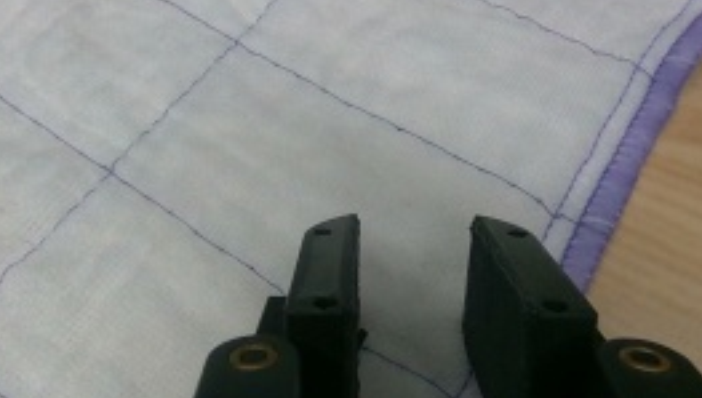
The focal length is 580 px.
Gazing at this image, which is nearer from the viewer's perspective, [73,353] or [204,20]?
[73,353]

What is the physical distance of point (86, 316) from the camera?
0.112 meters

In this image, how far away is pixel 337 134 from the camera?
0.134 metres

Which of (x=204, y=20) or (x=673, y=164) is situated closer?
(x=673, y=164)

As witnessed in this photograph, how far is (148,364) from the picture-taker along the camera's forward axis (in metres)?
0.107

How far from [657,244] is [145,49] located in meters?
0.128

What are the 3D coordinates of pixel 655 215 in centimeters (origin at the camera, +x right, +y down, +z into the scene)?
(6.5, 0.3, 12.3)

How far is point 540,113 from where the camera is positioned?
137mm

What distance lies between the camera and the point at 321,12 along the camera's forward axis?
15.4 centimetres

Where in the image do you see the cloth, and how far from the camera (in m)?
[124,94], 0.141 m

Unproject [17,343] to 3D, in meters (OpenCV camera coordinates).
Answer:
(-0.064, 0.028, 0.109)

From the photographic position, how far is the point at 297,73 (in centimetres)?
14.4

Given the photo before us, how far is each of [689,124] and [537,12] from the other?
0.155 feet

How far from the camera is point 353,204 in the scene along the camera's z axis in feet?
0.409

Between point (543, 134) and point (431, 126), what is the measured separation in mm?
26

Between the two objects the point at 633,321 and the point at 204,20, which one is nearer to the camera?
the point at 633,321

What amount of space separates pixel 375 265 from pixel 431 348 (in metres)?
0.020

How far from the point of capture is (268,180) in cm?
12.8
